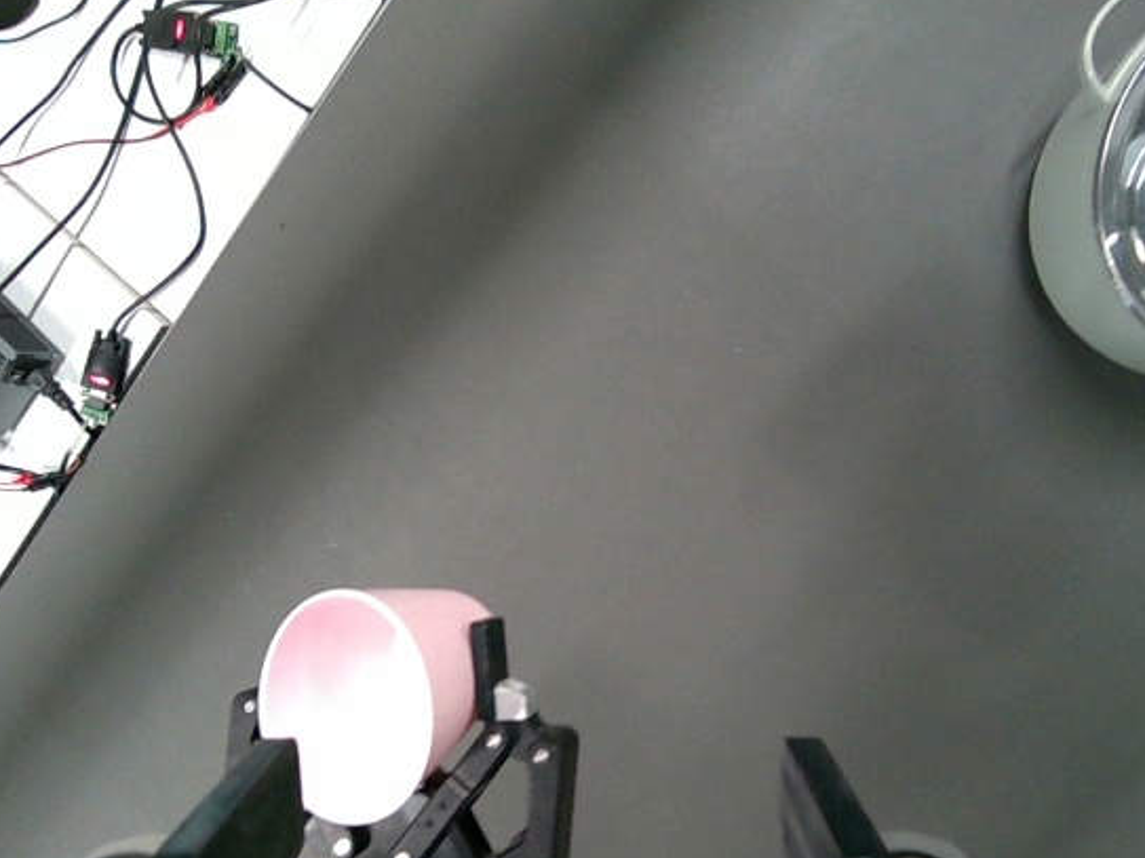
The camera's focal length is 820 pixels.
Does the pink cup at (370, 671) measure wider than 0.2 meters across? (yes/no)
no
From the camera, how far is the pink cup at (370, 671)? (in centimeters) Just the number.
34.2
